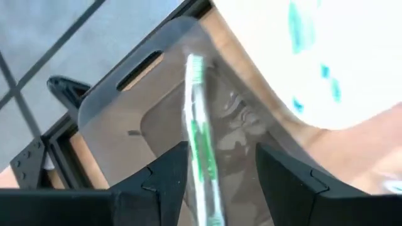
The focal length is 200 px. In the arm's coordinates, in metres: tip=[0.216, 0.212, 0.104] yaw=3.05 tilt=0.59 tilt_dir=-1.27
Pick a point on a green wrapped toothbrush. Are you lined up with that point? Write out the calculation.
Green wrapped toothbrush: at (200, 132)
Where the gripper would land: (238, 152)
Gap right in the image ≈ -0.035 m
Gap up in the image ≈ 0.020 m
Image right, in the arm's axes = (cos(yaw), sin(yaw)) = (cos(3.05), sin(3.05)) = (-0.996, 0.091)
Image up, in the arm's axes = (-sin(yaw), cos(yaw)) = (-0.091, -0.996)
Move = gap right × image right + gap up × image up = -0.035 × (-0.996, 0.091) + 0.020 × (-0.091, -0.996) = (0.033, -0.023) m
Goal = tip + move = (0.216, 0.212) + (0.033, -0.023) = (0.249, 0.189) m
Distance to move = √(0.033² + (-0.023)²) = 0.040 m
Lined up (within 0.02 m)? 0.040 ≥ 0.02, so no
